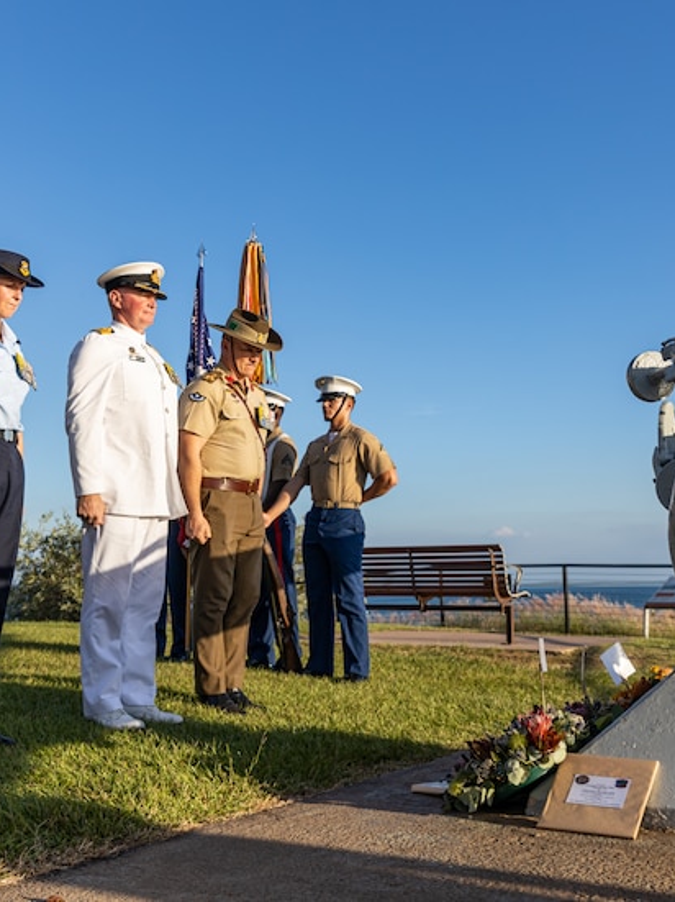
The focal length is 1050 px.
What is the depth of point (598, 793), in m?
3.619
